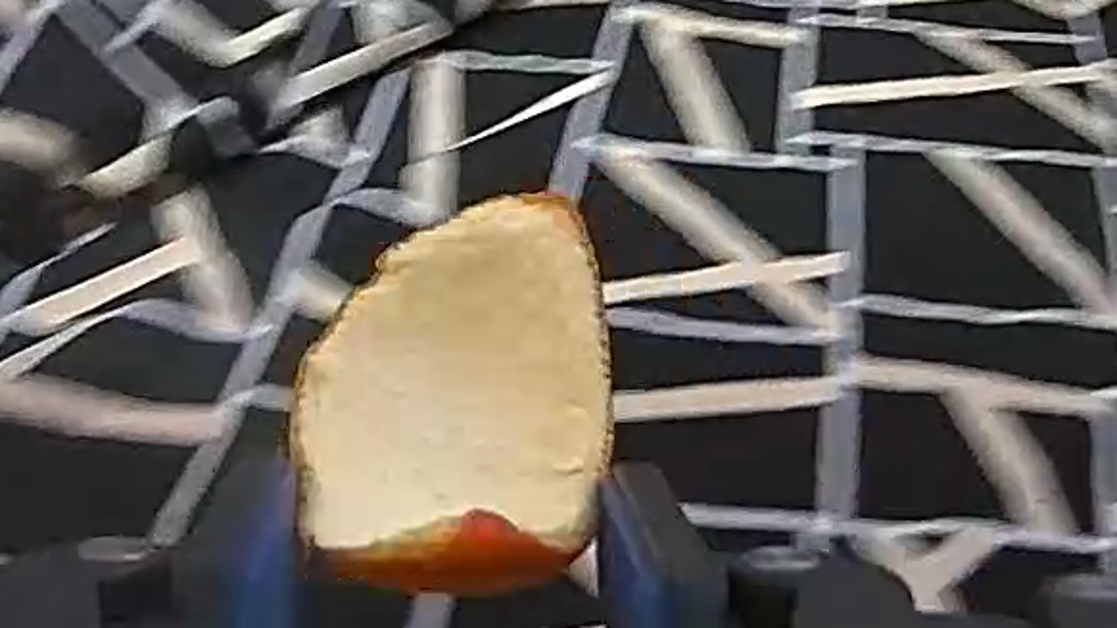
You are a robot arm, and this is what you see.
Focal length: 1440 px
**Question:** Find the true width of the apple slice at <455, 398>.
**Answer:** 1.4 inches, roughly.

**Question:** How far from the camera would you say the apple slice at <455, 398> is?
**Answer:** Roughly 6.0 inches from the viewpoint.

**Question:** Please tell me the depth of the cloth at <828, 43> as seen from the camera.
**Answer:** Somewhere near 19.6 inches.

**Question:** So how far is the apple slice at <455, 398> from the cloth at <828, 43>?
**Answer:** Somewhere around 14.8 inches.

